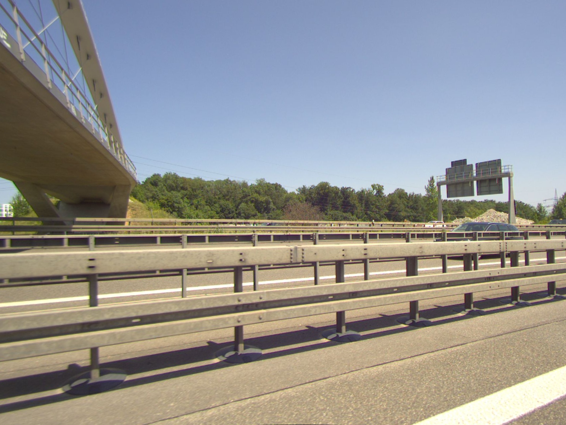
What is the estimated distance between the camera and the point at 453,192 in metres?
55.6

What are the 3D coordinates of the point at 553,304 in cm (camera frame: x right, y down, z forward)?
(483, 157, 594)

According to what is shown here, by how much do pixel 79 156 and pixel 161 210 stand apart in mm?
34579

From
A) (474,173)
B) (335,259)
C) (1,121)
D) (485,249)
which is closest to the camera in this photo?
(335,259)

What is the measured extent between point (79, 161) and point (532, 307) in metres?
30.0

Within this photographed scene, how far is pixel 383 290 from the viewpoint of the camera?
13.8 feet

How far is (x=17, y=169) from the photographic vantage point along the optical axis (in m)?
31.5

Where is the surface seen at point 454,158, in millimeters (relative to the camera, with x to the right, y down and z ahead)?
(27858, -8437, 55174)

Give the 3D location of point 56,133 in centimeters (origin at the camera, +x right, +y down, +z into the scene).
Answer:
(-1153, -388, 1849)

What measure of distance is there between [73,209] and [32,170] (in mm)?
24427

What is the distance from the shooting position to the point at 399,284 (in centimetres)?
439

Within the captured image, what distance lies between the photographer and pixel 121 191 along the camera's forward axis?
40894mm

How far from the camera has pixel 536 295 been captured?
6.59 m

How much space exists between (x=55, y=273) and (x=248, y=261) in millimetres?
1647

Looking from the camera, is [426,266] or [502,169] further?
[502,169]

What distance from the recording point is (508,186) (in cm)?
4610

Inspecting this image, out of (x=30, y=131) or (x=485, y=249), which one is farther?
(x=30, y=131)

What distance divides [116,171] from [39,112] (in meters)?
18.5

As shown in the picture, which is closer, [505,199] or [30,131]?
[30,131]

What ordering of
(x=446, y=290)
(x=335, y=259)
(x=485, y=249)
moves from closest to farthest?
1. (x=335, y=259)
2. (x=446, y=290)
3. (x=485, y=249)

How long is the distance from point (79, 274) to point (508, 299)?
660cm

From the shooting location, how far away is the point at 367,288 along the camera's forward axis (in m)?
4.17

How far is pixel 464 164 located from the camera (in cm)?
5341
